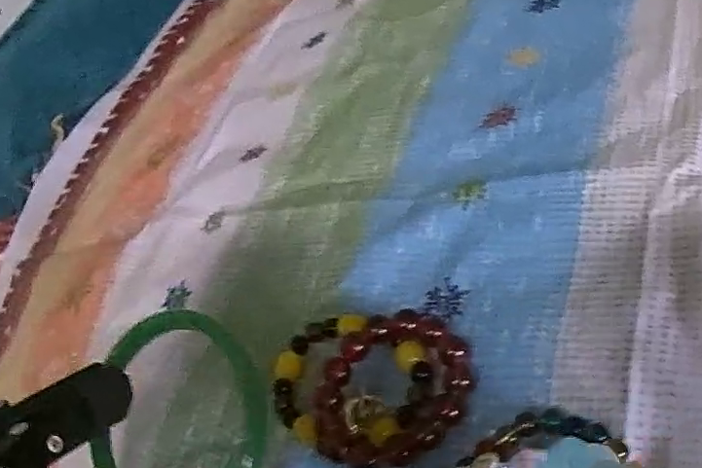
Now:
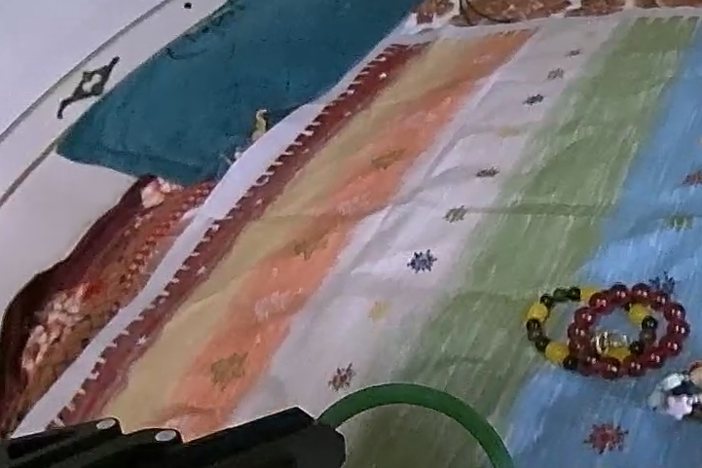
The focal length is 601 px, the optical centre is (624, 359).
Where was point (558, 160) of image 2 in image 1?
[331, 118]
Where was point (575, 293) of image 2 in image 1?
[334, 327]
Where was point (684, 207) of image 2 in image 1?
[479, 166]
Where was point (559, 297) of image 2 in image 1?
[315, 335]
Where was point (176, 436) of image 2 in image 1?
moved
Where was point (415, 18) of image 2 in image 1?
out of view
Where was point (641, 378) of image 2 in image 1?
out of view
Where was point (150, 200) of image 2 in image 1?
out of view
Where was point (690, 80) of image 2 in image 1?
out of view
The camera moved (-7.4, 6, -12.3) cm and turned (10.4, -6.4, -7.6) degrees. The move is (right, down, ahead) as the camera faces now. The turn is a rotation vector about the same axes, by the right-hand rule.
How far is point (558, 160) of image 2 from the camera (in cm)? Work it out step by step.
In image 1: (331, 118)
Lens distortion: too large to triangulate
Depth by eye ≈ 49.4 cm
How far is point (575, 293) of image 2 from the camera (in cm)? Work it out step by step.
In image 1: (334, 327)
Lens distortion: too large to triangulate
Depth by eye ≈ 39.0 cm
